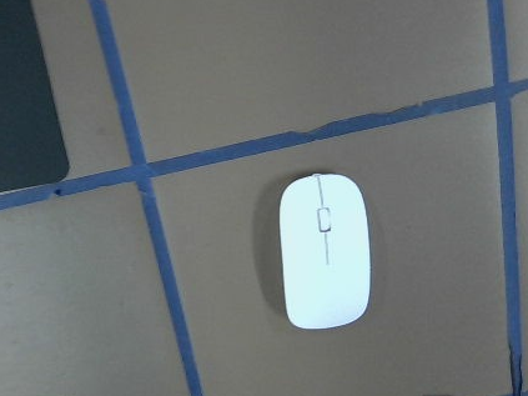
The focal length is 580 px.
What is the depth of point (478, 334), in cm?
43.0
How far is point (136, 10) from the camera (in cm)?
35.4
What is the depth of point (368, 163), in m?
0.387
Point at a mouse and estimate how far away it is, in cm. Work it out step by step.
Pixel: (322, 206)
Endpoints: (281, 253), (368, 248)
Size in pixels = √((368 - 281)² + (253 - 248)²) = 87 px
Real size ≈ 5.9 cm
Depth = focal length × real size / size in pixels = 580 × 5.9 / 87 = 39.3 cm
